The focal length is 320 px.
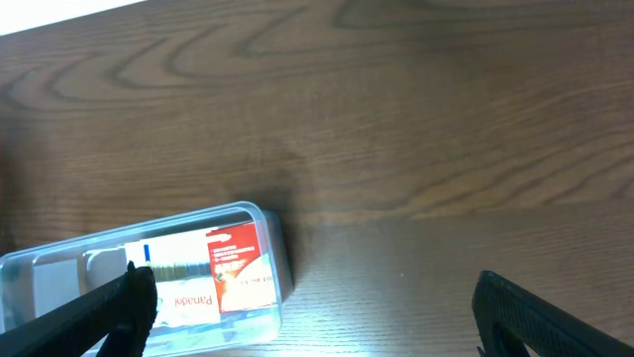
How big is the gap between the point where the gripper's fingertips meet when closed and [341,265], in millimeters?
298

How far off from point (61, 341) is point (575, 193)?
43.2cm

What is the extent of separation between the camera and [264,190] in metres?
0.407

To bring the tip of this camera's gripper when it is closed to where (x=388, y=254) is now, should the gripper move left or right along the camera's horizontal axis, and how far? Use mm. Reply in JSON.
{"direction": "right", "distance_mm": 87}

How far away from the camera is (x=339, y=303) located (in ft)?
1.246

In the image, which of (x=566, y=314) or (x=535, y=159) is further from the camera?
(x=535, y=159)

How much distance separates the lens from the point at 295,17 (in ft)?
1.370

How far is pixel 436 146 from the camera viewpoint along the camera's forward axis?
37.2 cm

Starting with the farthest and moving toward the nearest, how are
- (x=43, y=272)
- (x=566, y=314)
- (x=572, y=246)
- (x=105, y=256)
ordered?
(x=105, y=256) > (x=43, y=272) > (x=572, y=246) > (x=566, y=314)

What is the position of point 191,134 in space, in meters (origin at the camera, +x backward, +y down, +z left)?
(-0.432, -0.058, 0.165)

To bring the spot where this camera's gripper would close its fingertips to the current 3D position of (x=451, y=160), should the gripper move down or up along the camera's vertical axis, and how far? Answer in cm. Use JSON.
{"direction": "up", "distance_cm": 5.4}

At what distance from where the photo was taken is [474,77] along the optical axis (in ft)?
1.215

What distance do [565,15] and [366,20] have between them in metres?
0.221

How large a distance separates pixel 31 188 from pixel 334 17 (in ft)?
1.653

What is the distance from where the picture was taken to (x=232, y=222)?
399 millimetres

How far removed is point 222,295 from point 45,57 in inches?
18.34

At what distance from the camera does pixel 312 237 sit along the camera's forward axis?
39.1 cm

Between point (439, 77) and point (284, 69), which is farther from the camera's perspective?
point (284, 69)

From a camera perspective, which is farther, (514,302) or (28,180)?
(28,180)

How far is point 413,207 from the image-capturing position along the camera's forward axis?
372 millimetres

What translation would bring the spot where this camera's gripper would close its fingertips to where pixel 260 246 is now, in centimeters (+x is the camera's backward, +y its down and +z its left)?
(-23.5, 3.6, 5.5)

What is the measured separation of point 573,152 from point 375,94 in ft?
0.731

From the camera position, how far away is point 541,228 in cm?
34.5

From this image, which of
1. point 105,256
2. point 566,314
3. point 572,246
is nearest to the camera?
point 566,314

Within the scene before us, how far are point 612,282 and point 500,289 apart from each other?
36.6cm

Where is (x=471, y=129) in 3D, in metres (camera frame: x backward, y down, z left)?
(-0.366, -0.055, -0.180)

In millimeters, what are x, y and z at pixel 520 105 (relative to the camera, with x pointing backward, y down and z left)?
(-358, -80, -232)
